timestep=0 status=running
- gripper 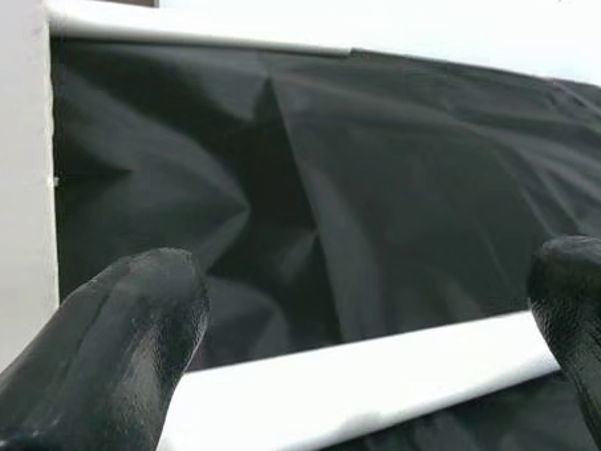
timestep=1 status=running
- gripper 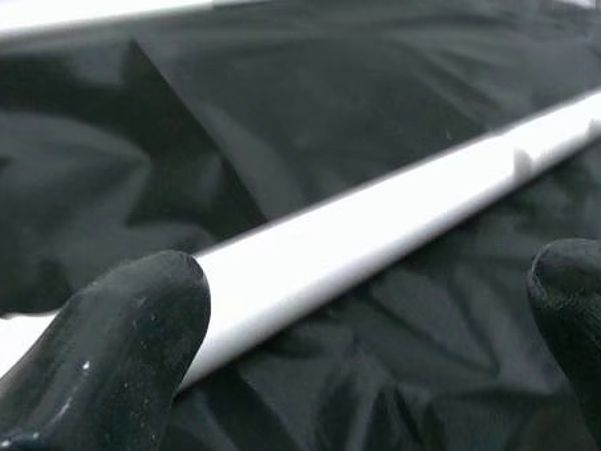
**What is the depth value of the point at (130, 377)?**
2.7 inches

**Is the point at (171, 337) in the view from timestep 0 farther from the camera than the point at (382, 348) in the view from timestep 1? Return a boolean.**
false

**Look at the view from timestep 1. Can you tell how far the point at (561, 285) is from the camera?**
3.5 inches

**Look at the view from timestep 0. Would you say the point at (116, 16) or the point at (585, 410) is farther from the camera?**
the point at (116, 16)

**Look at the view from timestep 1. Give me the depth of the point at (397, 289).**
9.1 inches

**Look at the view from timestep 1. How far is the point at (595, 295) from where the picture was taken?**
3.1 inches

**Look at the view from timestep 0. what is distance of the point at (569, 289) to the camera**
3.4 inches

